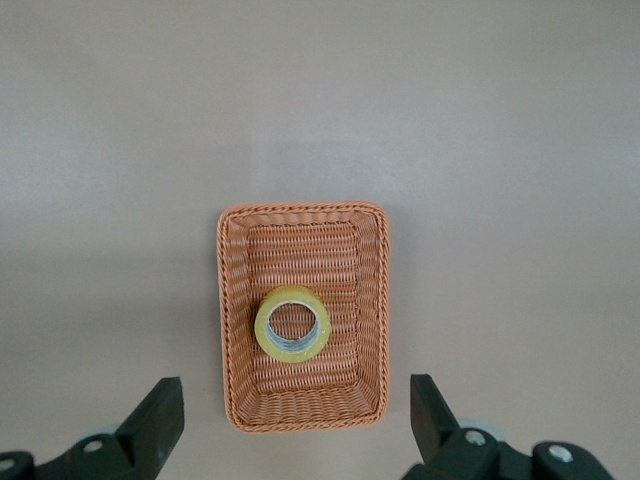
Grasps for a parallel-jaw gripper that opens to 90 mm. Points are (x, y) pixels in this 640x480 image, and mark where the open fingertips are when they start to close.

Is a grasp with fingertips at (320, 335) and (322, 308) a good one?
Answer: No

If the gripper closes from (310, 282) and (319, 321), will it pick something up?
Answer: No

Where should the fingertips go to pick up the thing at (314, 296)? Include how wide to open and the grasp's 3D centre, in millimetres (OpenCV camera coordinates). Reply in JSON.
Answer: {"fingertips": [[307, 321], [335, 322]], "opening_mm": 44, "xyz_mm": [-2, 126, 613]}

